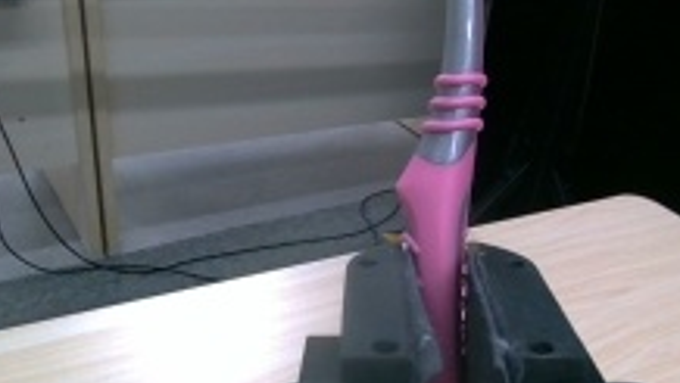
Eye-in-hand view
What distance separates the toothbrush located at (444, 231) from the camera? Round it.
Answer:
0.11 m
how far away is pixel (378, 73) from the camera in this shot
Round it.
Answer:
1.82 m
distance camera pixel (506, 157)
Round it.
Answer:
1.65 m
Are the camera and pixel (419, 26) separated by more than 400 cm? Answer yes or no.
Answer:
No
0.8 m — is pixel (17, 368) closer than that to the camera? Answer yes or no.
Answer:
Yes
